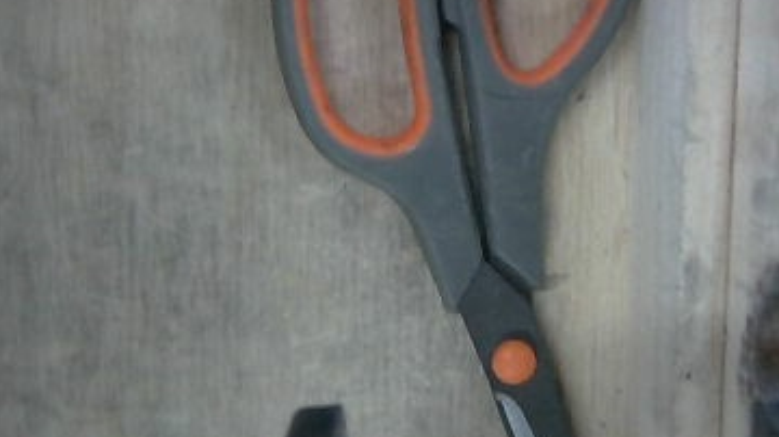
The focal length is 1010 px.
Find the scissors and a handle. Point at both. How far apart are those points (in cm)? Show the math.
Scissors: pixel (474, 206), depth ≈ 21.5 cm
Handle: pixel (412, 163), depth ≈ 21.0 cm
Gap in the image plane ≈ 1.6 cm
Depth gap = 21.5 − 21.0 = 0.5 cm
Distance = √(gap in the image plane² + depth gap²) = √(1.6² + 0.5²) = 1.7 cm
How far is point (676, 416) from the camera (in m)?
0.201
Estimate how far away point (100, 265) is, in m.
0.214
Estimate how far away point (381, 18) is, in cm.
21.4
